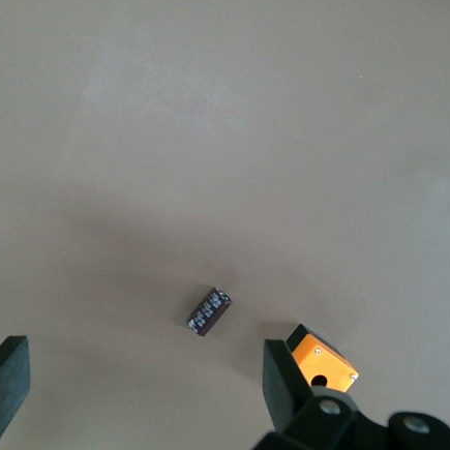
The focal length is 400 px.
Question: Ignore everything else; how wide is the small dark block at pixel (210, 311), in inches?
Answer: 1.3 inches

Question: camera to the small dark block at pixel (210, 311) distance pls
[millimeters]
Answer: 523 millimeters

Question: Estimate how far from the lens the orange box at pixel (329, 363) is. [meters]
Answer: 0.500 meters

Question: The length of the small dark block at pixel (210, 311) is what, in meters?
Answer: 0.064 meters

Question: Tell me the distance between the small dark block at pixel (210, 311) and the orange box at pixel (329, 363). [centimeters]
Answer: 16.1 centimeters

